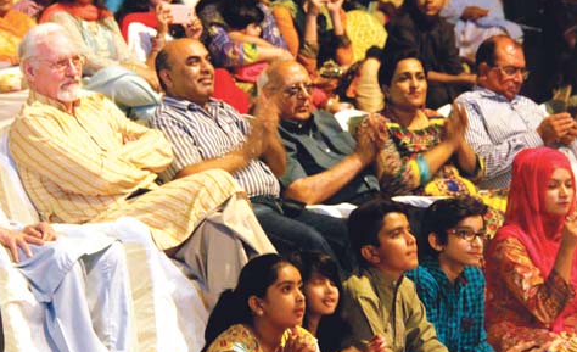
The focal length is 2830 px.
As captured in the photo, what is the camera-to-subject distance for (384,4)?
15388 mm

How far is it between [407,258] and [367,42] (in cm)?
581

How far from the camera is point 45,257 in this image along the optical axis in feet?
28.9

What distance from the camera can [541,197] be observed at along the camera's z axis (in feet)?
33.2

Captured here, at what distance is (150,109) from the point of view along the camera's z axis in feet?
35.3

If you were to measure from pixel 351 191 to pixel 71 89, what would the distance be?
4.78 ft

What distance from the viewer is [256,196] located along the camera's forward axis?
10.2 meters

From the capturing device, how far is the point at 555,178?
10108 mm

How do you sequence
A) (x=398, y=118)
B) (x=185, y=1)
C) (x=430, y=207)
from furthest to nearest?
(x=185, y=1)
(x=398, y=118)
(x=430, y=207)

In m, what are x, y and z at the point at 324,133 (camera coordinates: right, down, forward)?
(0.14, -0.17, 11.05)

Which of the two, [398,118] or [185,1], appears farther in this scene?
[185,1]

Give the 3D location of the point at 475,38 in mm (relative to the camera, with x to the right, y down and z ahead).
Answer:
(985, -725, 14939)

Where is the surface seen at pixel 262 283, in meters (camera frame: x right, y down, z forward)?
(-0.07, 0.28, 7.29)

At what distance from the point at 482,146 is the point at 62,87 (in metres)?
2.54

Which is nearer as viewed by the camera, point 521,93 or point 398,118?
point 398,118

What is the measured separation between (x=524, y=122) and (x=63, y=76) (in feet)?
9.56

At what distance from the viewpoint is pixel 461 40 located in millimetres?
14926

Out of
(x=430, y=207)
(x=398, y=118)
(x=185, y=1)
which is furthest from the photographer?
(x=185, y=1)

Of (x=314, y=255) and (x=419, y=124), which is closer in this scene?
(x=314, y=255)

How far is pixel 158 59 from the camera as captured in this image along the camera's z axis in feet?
34.3

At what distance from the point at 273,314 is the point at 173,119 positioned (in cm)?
308

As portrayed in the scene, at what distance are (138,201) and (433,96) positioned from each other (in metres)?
3.74

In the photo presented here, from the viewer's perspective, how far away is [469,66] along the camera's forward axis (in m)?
14.4
